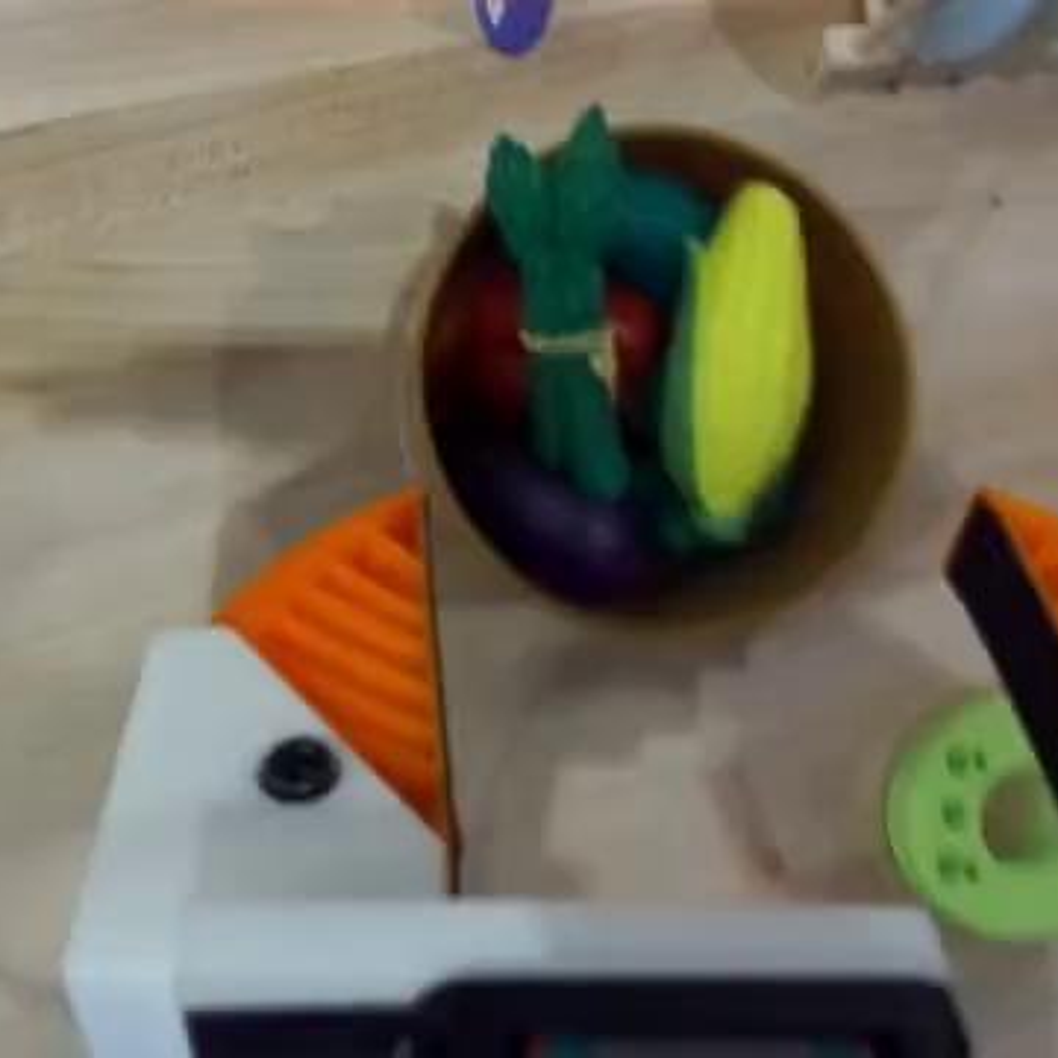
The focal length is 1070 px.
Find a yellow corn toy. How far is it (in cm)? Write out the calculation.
Position in the image: (742, 354)
Opposite edges: (722, 542), (762, 180)
Apparent size = √((762 - 722)² + (542 - 180)²) = 364 px
Real size ≈ 10.4 cm
Depth = focal length × real size / apparent size = 1070 × 10.4 / 364 = 30.6 cm
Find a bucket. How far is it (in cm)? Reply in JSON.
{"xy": [844, 501], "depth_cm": 31.4}
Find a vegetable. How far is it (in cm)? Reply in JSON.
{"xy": [565, 307], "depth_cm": 30.6}
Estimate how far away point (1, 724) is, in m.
0.35
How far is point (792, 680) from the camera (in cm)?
39.1
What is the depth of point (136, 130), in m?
0.37
